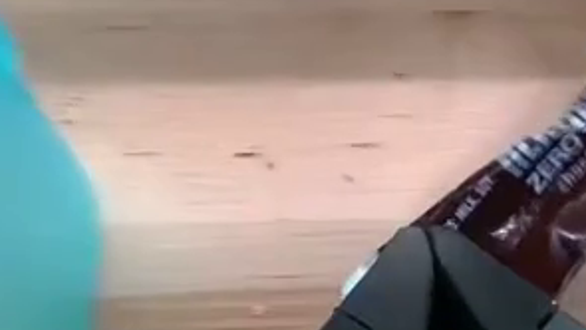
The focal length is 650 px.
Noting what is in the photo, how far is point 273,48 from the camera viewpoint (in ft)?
0.428

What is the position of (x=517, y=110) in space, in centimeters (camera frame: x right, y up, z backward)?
(4.5, 1.1, -12.3)

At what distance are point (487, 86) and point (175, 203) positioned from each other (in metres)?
0.064

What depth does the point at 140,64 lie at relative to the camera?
13.2cm

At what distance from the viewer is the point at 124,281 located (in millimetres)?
120

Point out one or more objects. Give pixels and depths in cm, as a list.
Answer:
- brown mini bar [571,175]: 10.1 cm

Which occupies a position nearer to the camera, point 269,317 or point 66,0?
point 269,317

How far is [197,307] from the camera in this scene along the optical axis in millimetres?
118

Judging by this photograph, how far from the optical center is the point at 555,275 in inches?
4.00

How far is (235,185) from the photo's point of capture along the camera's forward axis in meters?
0.124

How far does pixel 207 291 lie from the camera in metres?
0.119

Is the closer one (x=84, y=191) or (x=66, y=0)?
(x=84, y=191)

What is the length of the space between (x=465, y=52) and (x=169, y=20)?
0.198 ft

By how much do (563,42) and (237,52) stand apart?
0.066 m

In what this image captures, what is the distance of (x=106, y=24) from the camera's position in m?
0.135

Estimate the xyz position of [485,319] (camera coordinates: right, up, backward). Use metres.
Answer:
(0.022, -0.017, -0.071)

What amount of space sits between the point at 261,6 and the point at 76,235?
0.057 metres
